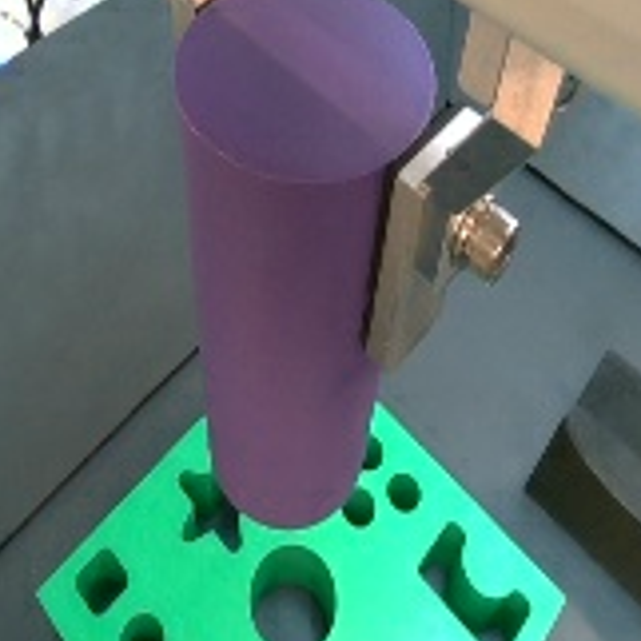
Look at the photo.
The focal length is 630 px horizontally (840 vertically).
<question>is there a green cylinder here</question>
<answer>no</answer>
<question>Give the depth of the purple cylinder @ (300, 252) relative to the camera. Answer in inches. Answer in a sentence.</question>
<answer>The camera is 4.4 in from the purple cylinder @ (300, 252).</answer>
